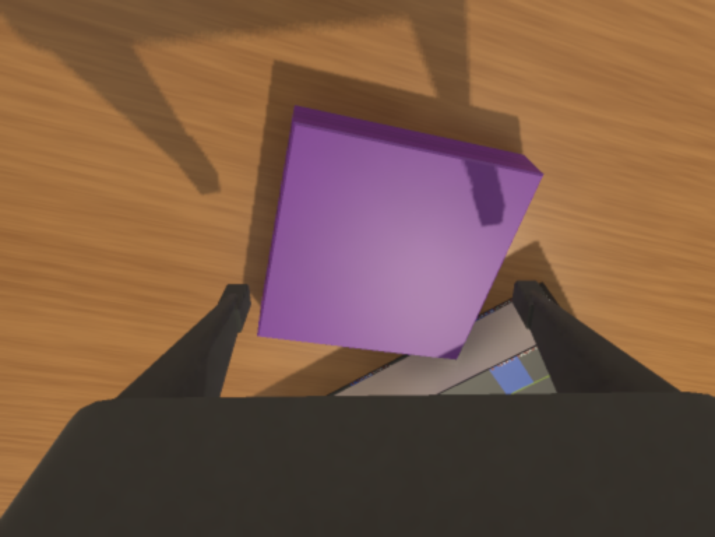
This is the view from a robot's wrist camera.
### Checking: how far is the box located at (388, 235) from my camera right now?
18.8 cm

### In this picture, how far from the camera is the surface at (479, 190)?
18.1 cm

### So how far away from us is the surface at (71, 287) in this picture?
21.3 cm

